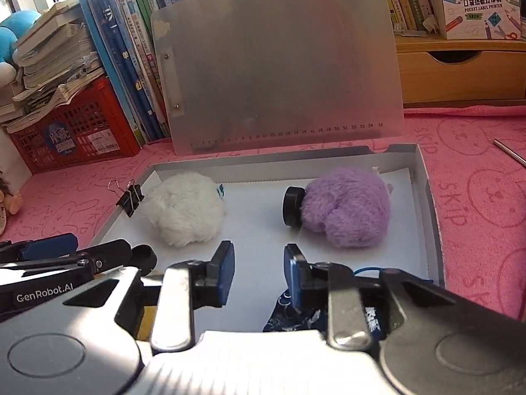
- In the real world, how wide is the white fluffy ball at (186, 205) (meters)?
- My estimate is 0.067 m.
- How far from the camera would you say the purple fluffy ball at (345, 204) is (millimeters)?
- 228 mm, roughly.
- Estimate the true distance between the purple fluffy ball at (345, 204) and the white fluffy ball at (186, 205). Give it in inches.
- approx 5.5 in
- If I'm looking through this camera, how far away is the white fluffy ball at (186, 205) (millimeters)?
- 273 mm.
